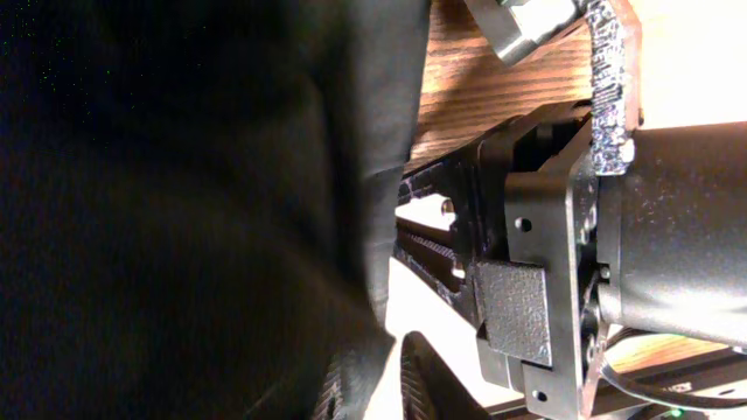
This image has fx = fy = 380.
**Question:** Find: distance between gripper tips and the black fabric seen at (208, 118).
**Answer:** 3.9 inches

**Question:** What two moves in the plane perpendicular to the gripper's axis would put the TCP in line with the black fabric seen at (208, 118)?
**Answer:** left by 2.3 inches, then up by 1.7 inches

